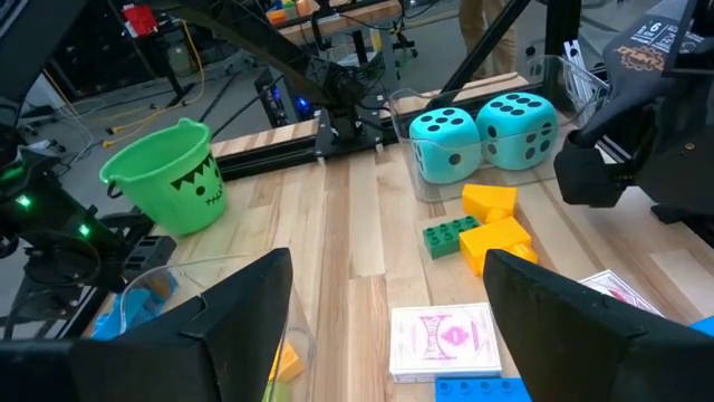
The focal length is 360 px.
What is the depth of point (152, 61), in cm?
438.2
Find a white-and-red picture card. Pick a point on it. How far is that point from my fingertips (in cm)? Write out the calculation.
Where the fingertips would meet: pixel (392, 267), depth: about 11.0 cm
White-and-red picture card: pixel (445, 340), depth: about 32.1 cm
Ahead = object depth - fingertip depth = 32.1 - 11.0 = 21.1 cm
Right of the fingertips: about 6.7 cm
Down from the fingertips: about 10.2 cm
Distance = sqrt(ahead^2 + right^2 + down^2) = sqrt(21.1^2 + 6.7^2 + 10.2^2) = 24.4 cm
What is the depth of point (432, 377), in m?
0.31
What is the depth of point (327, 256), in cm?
46.8
